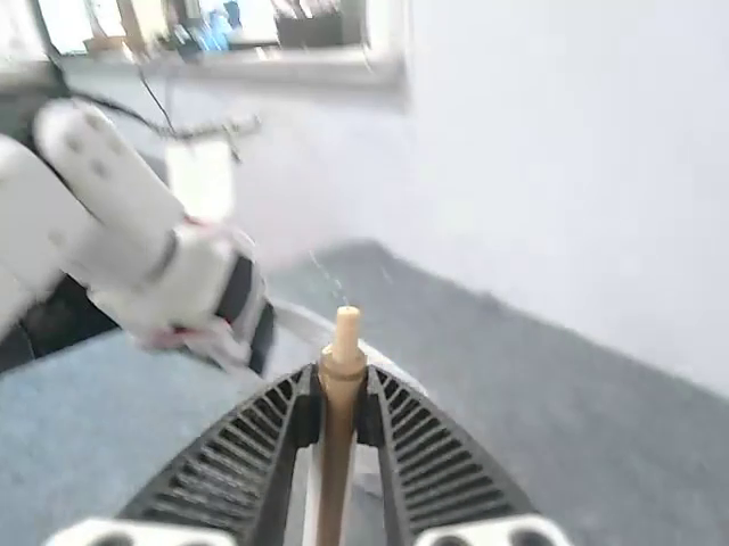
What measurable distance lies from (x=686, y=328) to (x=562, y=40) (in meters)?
0.29

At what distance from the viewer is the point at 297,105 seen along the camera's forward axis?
2.797ft

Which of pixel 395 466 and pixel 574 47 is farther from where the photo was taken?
pixel 574 47

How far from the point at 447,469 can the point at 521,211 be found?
524mm

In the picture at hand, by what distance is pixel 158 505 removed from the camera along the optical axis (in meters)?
0.08

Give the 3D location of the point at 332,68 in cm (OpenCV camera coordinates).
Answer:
(-6.0, -28.1, 70.6)

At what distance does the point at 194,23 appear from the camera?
103.8 centimetres

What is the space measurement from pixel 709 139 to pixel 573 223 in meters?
0.15

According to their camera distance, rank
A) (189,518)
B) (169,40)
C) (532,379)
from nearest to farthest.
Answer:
(189,518) < (532,379) < (169,40)

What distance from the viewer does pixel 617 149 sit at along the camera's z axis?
1.564 ft

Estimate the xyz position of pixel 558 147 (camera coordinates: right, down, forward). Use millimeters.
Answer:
(185, -128, 521)

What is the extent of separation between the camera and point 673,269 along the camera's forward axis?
18.65 inches

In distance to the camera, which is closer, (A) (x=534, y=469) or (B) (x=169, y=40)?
(A) (x=534, y=469)

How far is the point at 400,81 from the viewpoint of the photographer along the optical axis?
2.160ft

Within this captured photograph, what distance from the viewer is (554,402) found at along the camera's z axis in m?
0.46

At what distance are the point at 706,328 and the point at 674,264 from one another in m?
0.06

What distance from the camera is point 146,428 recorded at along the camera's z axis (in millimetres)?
478

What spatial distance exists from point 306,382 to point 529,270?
519 mm

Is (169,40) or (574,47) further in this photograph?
(169,40)

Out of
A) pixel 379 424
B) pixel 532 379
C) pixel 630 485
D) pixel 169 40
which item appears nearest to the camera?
pixel 379 424

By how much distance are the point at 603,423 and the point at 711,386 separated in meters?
0.13

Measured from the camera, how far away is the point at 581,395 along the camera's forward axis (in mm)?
468

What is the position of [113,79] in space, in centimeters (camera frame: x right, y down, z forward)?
(-77.1, -57.3, 151.6)
